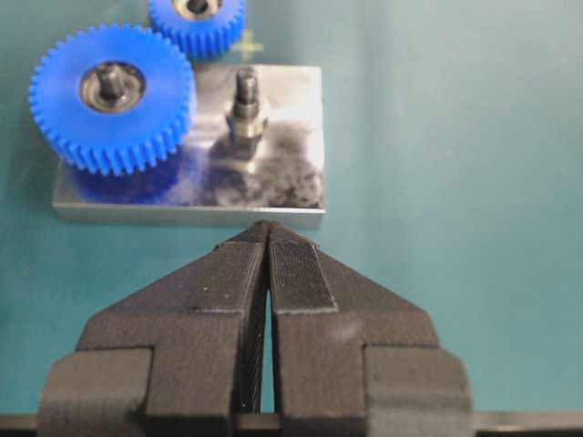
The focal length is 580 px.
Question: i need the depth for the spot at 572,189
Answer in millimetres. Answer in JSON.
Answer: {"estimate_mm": 357}

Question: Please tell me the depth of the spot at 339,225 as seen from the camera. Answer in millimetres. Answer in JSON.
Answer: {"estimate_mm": 338}

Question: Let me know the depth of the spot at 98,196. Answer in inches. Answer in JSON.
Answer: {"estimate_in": 12.4}

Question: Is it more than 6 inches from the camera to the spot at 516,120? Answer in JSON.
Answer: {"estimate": true}

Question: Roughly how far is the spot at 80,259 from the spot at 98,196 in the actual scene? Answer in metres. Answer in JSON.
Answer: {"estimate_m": 0.037}

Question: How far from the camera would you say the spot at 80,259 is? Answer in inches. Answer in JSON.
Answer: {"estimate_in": 12.6}

